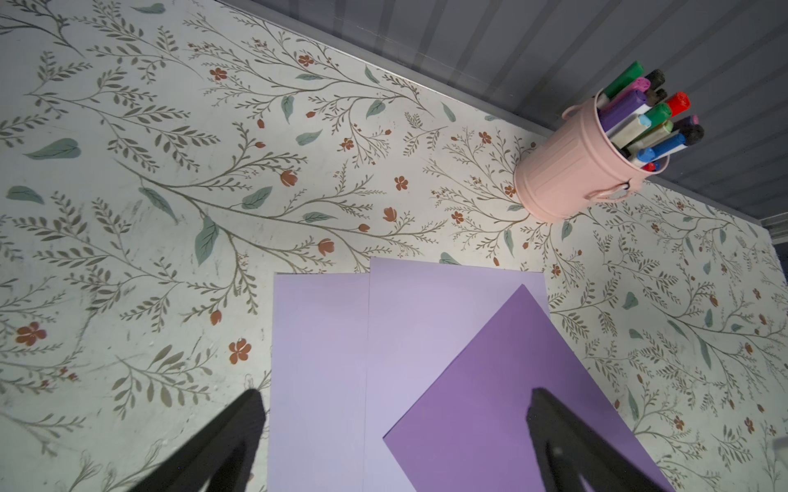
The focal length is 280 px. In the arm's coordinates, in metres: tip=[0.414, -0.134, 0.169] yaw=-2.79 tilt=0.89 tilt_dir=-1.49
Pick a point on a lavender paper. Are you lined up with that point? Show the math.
Lavender paper: at (319, 362)
Where the gripper would land if lowered straight down: (335, 377)
Error right in the picture ≈ -0.014 m
Error up in the picture ≈ 0.011 m
Picture right, in the arm's axes = (cos(yaw), sin(yaw)) = (cos(-2.79), sin(-2.79)) = (-0.939, -0.344)
Picture up, in the arm's axes = (-sin(yaw), cos(yaw)) = (0.344, -0.939)
Move = error right · picture right + error up · picture up = -0.014 · (-0.939, -0.344) + 0.011 · (0.344, -0.939) = (0.017, -0.006) m
Target = tip + move = (0.414, -0.134) + (0.017, -0.006) = (0.431, -0.140) m
Distance to move = √(0.017² + (-0.006)²) = 0.018 m
Lined up (within 0.02 m)? 0.018 < 0.02, so yes
